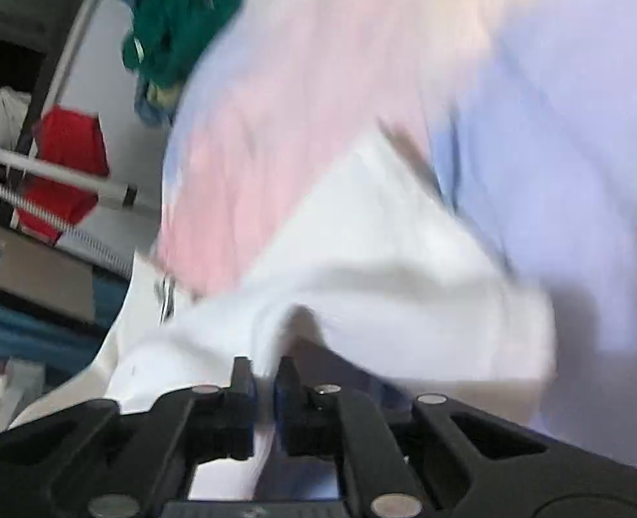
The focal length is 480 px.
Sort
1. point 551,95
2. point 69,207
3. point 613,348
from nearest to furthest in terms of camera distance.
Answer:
point 613,348, point 551,95, point 69,207

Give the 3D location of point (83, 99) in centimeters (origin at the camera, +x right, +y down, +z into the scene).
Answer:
(-85.8, -60.4, 157.5)

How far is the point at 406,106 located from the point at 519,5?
4.05 inches

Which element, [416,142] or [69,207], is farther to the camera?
[69,207]

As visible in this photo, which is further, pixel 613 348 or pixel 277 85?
pixel 277 85

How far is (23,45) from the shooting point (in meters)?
1.491

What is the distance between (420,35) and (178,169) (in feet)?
1.242

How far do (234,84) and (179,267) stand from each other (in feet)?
0.734

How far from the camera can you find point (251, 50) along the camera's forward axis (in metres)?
0.500

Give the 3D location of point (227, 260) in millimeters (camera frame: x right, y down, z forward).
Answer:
(-89, 2, 469)

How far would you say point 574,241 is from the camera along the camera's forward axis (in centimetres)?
19.0

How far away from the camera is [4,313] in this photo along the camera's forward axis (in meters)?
1.742

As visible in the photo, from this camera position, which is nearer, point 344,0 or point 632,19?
point 632,19

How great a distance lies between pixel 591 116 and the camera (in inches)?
7.64

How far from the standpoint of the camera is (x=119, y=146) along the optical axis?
1.704m

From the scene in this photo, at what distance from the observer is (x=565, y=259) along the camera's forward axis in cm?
19.1

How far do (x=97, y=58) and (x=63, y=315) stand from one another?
3.290ft

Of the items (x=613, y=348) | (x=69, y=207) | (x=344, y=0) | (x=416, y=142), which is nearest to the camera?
(x=613, y=348)

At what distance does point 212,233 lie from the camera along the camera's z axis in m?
0.503

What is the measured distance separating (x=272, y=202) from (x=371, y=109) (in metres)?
0.126

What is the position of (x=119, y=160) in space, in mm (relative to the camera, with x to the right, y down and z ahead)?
(-758, -387, 1727)

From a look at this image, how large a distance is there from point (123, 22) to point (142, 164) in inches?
22.18

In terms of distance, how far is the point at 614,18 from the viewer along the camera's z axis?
0.185m
